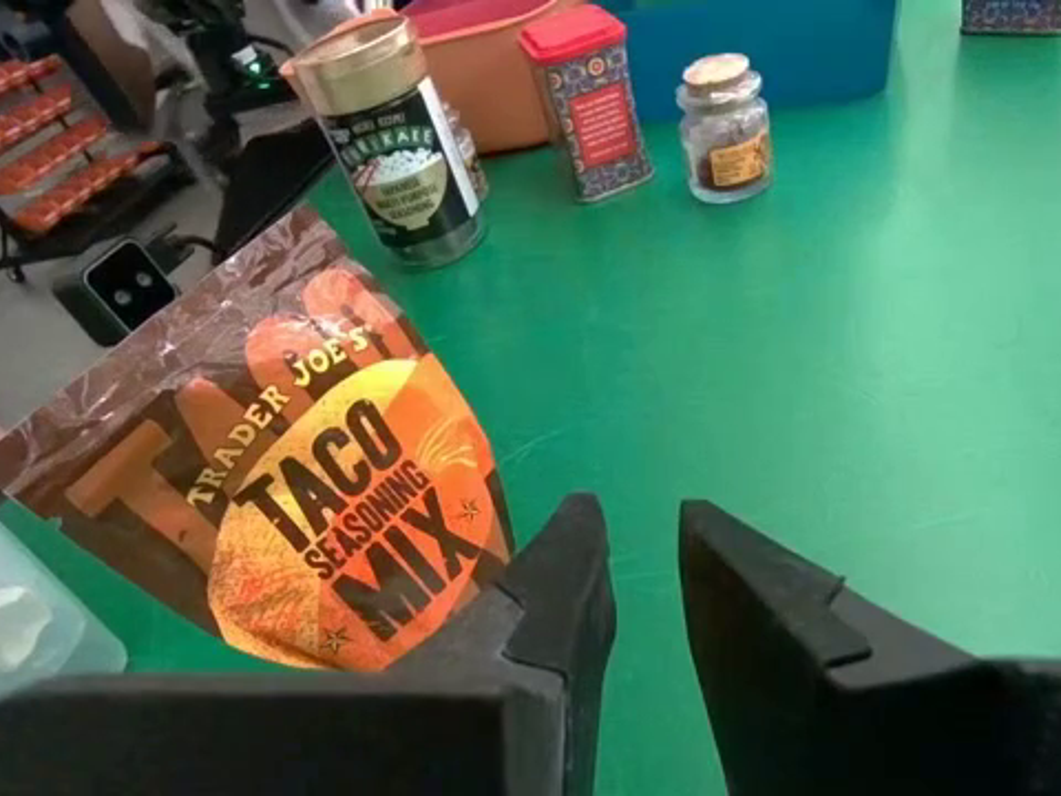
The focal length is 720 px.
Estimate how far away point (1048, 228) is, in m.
0.273
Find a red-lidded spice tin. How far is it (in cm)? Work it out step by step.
Position in the image: (573, 43)
Endpoints: (548, 116), (632, 87)
Apparent span = sqrt((632 - 548)^2 + (116 - 87)^2) = 89 px
Physical span: about 4.5 cm
Distance = focal length * physical span / apparent span = 720 * 4.5 / 89 = 36.4 cm
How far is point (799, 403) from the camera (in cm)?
23.8
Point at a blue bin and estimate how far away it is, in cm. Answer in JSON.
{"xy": [814, 43], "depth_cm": 38.0}
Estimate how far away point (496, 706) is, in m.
0.033
